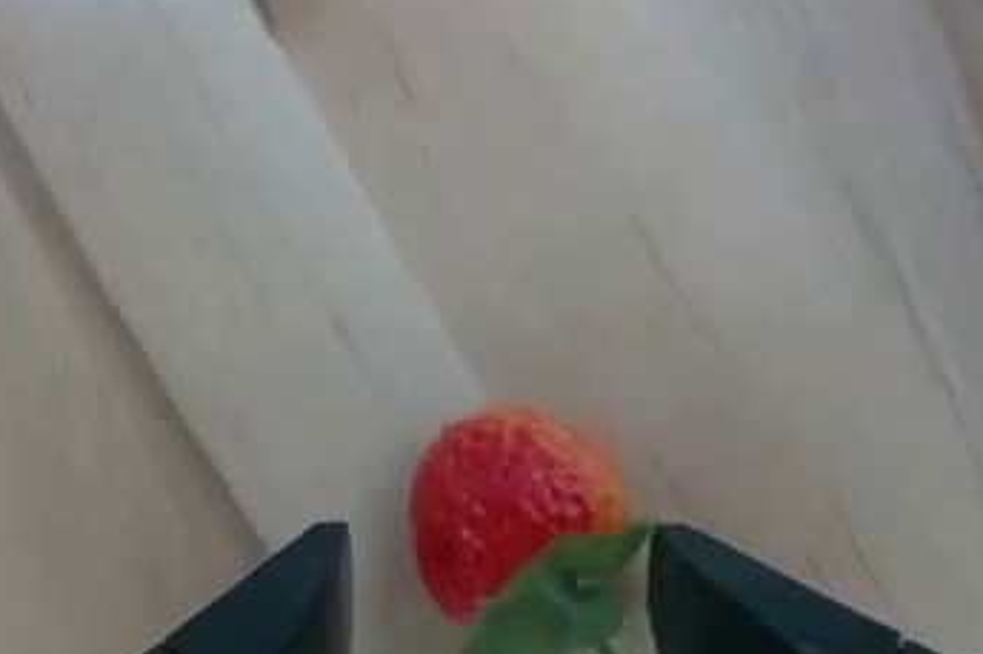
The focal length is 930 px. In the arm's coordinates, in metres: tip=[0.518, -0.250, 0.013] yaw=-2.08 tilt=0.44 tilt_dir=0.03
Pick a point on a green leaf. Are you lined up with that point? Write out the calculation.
Green leaf: at (527, 626)
Going straight down, the gripper lands at: (529, 558)
Error right in the image: about -0.001 m
Error up in the image: about -0.009 m
Image right, in the arm's axes = (cos(yaw), sin(yaw)) = (cos(-2.08), sin(-2.08)) = (-0.487, -0.873)
Image up, in the arm's axes = (-sin(yaw), cos(yaw)) = (0.873, -0.487)
Move = error right * image right + error up * image up = -0.001 * (-0.487, -0.873) + (-0.009) * (0.873, -0.487) = (-0.007, 0.005) m
Target = tip + move = (0.518, -0.250) + (-0.007, 0.005) = (0.511, -0.245) m
Distance to move = sqrt((-0.007)^2 + 0.005^2) = 0.009 m
Lined up (within 0.02 m)? 0.009 < 0.02, so yes
